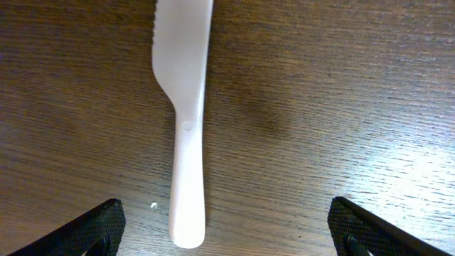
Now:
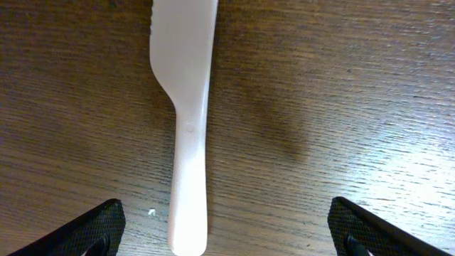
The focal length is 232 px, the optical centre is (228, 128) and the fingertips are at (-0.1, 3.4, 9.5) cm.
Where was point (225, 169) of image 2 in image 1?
[220, 164]
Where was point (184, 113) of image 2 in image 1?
[183, 113]
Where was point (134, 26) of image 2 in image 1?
[138, 37]
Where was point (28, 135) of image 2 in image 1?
[42, 134]
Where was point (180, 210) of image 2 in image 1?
[179, 205]
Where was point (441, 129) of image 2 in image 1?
[415, 127]
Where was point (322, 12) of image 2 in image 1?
[303, 24]
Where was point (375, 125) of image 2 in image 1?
[355, 123]
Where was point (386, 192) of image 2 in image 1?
[369, 185]
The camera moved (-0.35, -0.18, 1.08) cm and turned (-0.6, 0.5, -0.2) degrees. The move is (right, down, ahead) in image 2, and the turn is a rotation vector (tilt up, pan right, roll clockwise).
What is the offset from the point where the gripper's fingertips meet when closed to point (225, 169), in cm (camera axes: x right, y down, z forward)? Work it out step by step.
In image 1: (220, 164)
Lens distortion: small
With the camera's turn undone = (220, 164) rotated by (0.6, -0.5, 0.2) degrees = (218, 161)
Parallax in y = 161 − 169 = -8 px, too small to triangulate
Estimated depth ≈ 11.0 cm
Right of the camera = (x − centre x) × depth ÷ focal length = (225 − 228) × 11.0 ÷ 232 = -0.1 cm
Down from the camera = (y − centre y) × depth ÷ focal length = (169 − 128) × 11.0 ÷ 232 = 1.9 cm
Offset = (right, down, depth) − fingertips = (-0.1, 1.9, 11.0) − (-0.1, 3.4, 9.5) = (0.0, -1.5, 1.5) cm
Between the fingers? no
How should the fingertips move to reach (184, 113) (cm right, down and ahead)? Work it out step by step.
In image 1: (183, 113)
Lens distortion: small
With the camera's turn undone = (183, 113) rotated by (0.6, -0.5, 0.2) degrees = (181, 110)
Parallax in x = 181 − 184 = -3 px, too small to triangulate
Estimated depth ≈ 9.1 cm
Right of the camera = (x − centre x) × depth ÷ focal length = (184 − 228) × 9.1 ÷ 232 = -1.7 cm
Down from the camera = (y − centre y) × depth ÷ focal length = (113 − 128) × 9.1 ÷ 232 = -0.6 cm
Offset = (right, down, depth) − fingertips = (-1.7, -0.6, 9.1) − (-0.1, 3.4, 9.5) = (-1.6, -4.0, -0.4) cm
Between the fingers? no
